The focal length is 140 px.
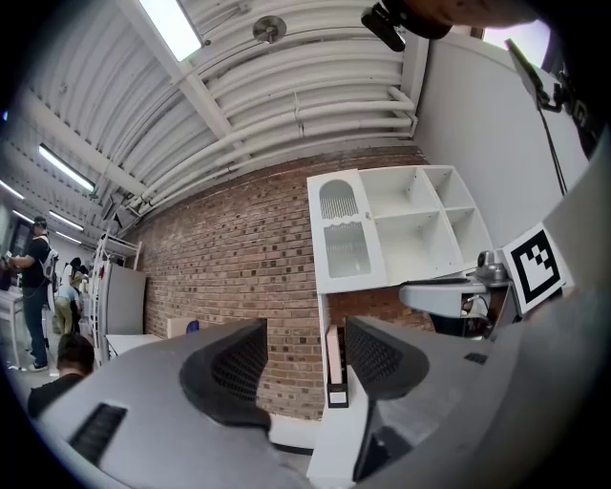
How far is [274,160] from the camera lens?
4.467ft

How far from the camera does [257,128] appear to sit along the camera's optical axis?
96.6cm

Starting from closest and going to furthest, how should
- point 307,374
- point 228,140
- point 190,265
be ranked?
1. point 307,374
2. point 228,140
3. point 190,265

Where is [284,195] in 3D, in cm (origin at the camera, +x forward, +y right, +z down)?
(120.8, -17.5, -41.5)

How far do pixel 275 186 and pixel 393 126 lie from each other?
1.206 m

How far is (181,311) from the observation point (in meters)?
1.059

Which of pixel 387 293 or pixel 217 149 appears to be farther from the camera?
pixel 217 149

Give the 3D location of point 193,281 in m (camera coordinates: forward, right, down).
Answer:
(1.136, -1.055, 0.362)

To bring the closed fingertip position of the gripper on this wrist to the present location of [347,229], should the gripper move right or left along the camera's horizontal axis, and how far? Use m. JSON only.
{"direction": "right", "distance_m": 0.191}

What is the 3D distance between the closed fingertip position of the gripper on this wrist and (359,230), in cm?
58.8

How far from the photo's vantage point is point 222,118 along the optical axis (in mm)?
1036

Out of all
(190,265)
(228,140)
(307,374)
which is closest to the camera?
(307,374)

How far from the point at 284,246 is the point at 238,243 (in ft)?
1.385

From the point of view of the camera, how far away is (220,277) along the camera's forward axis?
1.082 meters

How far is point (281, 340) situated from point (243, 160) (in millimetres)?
1679

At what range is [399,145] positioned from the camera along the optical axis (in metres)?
1.167

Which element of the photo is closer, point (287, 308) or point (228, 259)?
point (287, 308)

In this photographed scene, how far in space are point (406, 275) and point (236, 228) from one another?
132.9 centimetres

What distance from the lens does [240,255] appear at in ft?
3.627

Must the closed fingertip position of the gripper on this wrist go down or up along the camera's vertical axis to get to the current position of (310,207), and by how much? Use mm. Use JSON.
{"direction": "up", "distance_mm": 237}

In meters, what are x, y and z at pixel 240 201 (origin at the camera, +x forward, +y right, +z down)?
(1.310, -0.636, -0.402)

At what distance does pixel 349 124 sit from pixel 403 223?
935mm

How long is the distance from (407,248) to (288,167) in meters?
1.241

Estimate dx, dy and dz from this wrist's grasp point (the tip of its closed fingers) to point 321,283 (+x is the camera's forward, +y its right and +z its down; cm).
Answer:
(48.7, 6.0, 11.8)

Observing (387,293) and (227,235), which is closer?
(387,293)

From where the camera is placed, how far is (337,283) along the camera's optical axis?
58.3cm

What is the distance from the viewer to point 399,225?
728mm
